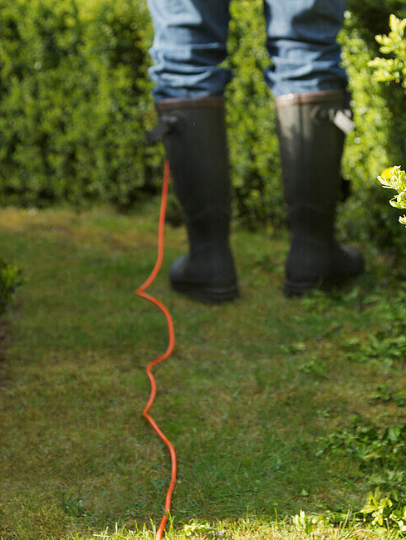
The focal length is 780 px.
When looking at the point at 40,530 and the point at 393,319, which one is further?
the point at 393,319

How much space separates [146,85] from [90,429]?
2.63 m

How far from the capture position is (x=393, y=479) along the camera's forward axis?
216 centimetres

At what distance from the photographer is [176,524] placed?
2.07m

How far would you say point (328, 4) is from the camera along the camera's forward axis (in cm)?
301

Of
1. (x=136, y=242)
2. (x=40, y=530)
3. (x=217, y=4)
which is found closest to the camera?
(x=40, y=530)

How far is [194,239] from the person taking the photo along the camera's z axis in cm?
338

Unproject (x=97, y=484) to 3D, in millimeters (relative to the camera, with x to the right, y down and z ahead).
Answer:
(-301, 614, 2255)

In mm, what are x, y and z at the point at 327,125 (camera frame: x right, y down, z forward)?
(500, -578, 3125)

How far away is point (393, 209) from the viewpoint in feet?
11.2

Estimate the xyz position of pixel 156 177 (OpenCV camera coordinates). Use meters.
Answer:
(-0.28, -0.56, 4.79)

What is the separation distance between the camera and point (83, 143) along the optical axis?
4.83m

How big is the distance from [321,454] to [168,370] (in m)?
0.76

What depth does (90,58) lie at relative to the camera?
466 cm

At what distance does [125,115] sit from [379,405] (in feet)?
9.01

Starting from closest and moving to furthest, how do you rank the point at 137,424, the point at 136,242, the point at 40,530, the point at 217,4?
the point at 40,530
the point at 137,424
the point at 217,4
the point at 136,242

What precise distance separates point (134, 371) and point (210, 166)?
92 centimetres

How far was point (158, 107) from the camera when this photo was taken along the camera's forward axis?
3.27 meters

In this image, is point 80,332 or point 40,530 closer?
point 40,530

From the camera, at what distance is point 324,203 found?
3.23m

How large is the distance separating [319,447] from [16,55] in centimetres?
339

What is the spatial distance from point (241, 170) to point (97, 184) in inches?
38.4

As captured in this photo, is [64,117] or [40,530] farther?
[64,117]
